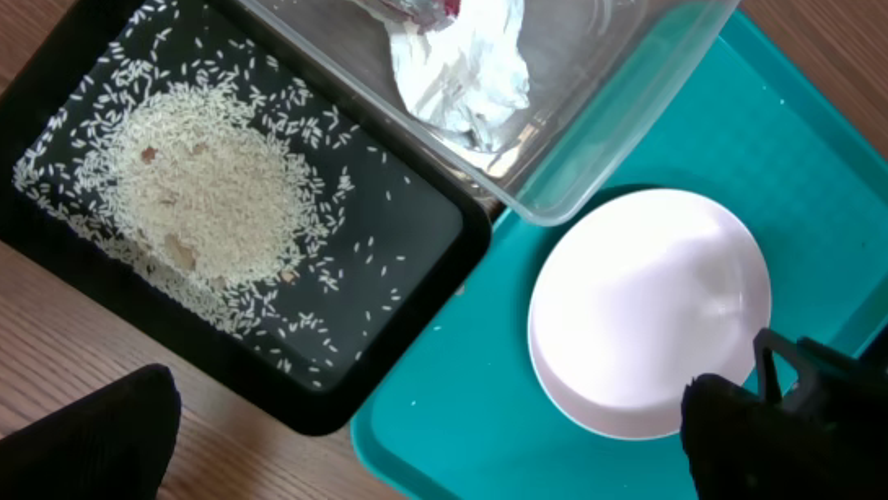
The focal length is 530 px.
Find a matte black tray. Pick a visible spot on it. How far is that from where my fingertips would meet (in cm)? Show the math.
Where the fingertips would meet: at (428, 396), depth ≈ 9.5 cm
Matte black tray: at (434, 214), depth ≈ 36.5 cm
Forward = object depth - fingertip depth = 36.5 - 9.5 = 27.0 cm
Right of the fingertips ≈ 0.1 cm
Down from the fingertips ≈ -3.0 cm
Total distance = √(forward² + right² + down²) = √(27.0² + 0.1² + (-3.0)²) = 27.2 cm
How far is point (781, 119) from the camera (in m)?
0.391
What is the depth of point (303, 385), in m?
0.371
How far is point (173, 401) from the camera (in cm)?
9.6
